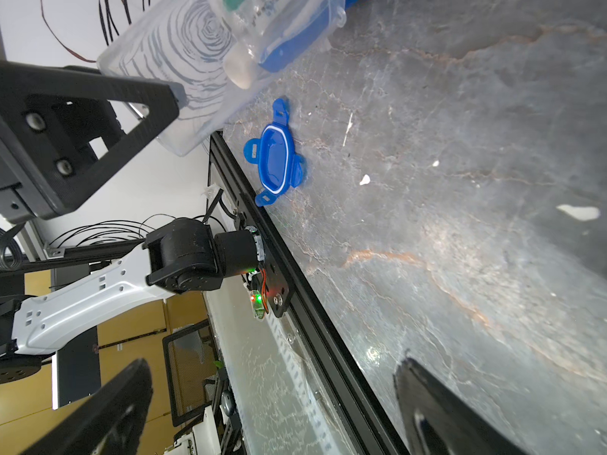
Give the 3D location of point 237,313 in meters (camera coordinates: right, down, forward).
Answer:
(-0.144, 0.172, 0.537)

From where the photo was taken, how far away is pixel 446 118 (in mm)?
158

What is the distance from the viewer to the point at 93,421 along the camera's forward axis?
0.060 metres

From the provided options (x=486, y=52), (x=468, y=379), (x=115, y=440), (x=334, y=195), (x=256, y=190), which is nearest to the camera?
(x=115, y=440)

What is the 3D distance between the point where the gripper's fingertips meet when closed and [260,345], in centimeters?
37.5

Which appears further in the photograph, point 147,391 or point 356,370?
point 356,370

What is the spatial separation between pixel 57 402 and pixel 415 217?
84.6 centimetres

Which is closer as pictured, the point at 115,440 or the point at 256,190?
the point at 115,440

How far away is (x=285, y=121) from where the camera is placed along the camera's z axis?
0.298 meters

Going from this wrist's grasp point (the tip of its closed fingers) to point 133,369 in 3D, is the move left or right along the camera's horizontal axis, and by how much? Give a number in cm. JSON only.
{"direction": "left", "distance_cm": 4.7}

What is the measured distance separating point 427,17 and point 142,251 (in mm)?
343

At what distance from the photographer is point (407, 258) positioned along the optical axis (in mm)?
189

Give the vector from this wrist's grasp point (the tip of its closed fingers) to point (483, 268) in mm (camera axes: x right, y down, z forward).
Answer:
(108, -29, 57)

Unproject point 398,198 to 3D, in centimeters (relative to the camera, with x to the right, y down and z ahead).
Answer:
(6.6, -2.0, 18.9)

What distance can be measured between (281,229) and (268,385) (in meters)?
0.262

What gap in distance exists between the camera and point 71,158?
117 millimetres

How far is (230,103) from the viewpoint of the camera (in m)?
0.145

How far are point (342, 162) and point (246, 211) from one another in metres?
0.221

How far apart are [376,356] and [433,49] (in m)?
0.210

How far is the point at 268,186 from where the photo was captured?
0.337m

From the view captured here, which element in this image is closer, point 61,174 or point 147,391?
point 147,391

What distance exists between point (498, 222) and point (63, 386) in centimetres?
88.9

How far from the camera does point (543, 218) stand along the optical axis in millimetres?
130

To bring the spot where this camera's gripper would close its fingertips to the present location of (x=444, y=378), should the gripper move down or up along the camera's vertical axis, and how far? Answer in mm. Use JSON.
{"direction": "down", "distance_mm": 41}

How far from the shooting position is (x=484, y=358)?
6.16 inches

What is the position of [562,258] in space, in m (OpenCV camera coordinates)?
(0.113, 0.013, 0.127)

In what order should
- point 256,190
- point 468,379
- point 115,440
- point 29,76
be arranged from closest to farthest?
point 115,440 → point 29,76 → point 468,379 → point 256,190
